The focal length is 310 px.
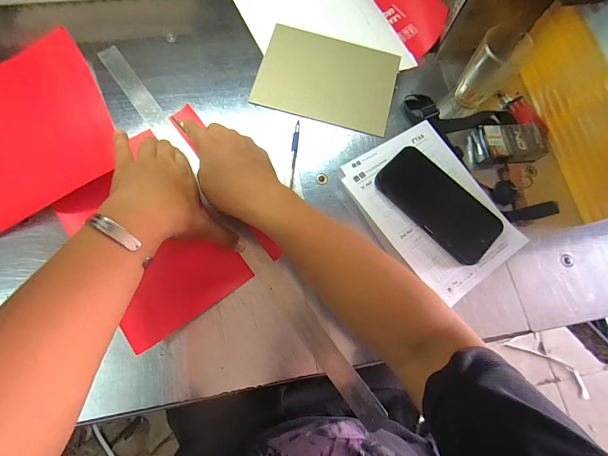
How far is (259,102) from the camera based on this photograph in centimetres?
45.8

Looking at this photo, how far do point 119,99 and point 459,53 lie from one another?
1.695ft

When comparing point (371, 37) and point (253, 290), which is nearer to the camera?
point (253, 290)

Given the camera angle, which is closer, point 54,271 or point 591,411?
point 54,271

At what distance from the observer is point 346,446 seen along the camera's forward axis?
29.4cm

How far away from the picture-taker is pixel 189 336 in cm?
37.0

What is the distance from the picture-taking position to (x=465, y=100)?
18.49 inches

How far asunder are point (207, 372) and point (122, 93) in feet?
1.301

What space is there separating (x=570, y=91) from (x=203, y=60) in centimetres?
52.7

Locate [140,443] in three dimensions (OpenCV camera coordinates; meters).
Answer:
(-0.390, 0.515, 0.738)

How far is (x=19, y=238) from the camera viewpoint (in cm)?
38.2

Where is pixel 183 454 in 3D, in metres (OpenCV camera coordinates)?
(-0.177, 0.334, 0.456)

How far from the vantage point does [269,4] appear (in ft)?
1.599

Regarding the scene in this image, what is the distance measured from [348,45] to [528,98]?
29.6 centimetres

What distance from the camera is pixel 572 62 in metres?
0.420

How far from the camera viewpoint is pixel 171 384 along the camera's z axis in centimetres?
35.3

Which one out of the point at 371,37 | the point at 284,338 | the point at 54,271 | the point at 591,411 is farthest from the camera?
the point at 591,411

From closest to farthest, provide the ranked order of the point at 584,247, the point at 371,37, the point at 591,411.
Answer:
the point at 584,247 < the point at 371,37 < the point at 591,411

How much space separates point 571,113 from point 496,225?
8.28 inches

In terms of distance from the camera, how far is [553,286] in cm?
40.6

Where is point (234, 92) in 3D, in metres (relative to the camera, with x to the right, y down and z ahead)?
(-0.102, -0.201, 0.456)

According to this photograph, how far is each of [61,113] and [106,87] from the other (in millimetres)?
69

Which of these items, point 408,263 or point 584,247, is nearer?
point 408,263
